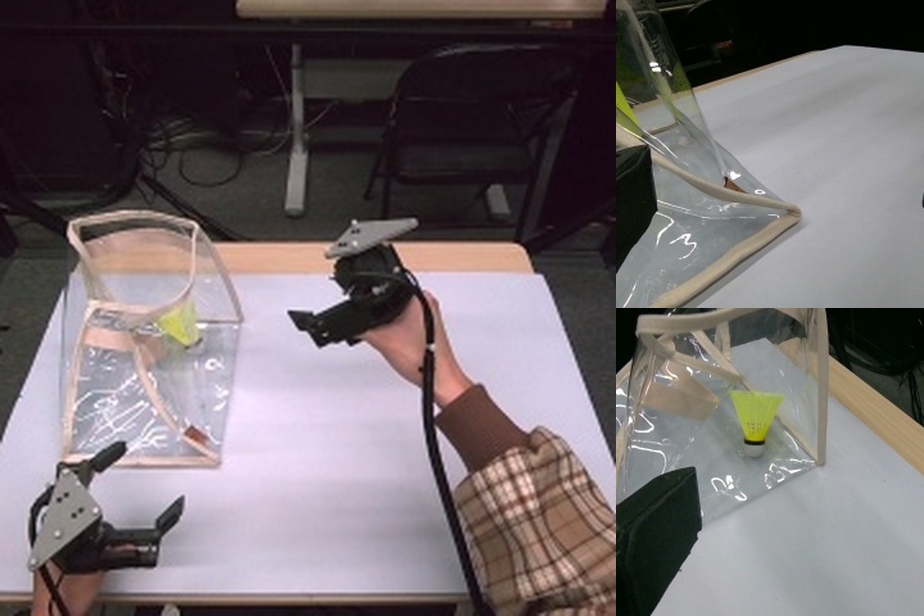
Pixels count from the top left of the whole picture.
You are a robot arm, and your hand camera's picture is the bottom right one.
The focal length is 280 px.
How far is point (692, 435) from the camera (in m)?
0.37
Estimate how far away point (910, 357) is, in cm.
155.1
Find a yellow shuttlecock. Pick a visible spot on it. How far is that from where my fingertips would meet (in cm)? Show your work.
Where the fingertips would meet: pixel (827, 477), depth ≈ 11.2 cm
Yellow shuttlecock: pixel (755, 424), depth ≈ 32.9 cm
Forward = object depth − fingertip depth = 32.9 − 11.2 = 21.7 cm
Right of the fingertips ≈ -6.8 cm
Down from the fingertips ≈ -5.0 cm
Total distance = √(forward² + right² + down²) = √(21.7² + (-6.8)² + (-5.0)²) = 23.3 cm
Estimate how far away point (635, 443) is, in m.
0.35
